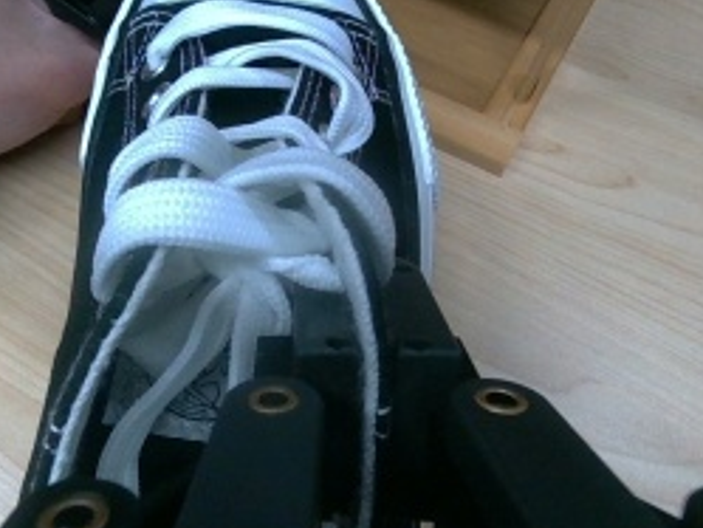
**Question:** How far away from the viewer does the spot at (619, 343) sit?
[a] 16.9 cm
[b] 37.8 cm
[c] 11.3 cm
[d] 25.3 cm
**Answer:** [d]

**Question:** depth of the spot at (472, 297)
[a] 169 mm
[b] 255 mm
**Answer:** [b]

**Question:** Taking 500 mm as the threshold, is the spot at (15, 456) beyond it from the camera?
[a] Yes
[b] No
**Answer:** [b]

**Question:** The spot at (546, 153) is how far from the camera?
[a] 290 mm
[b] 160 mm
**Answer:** [a]

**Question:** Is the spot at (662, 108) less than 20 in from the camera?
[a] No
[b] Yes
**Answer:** [b]

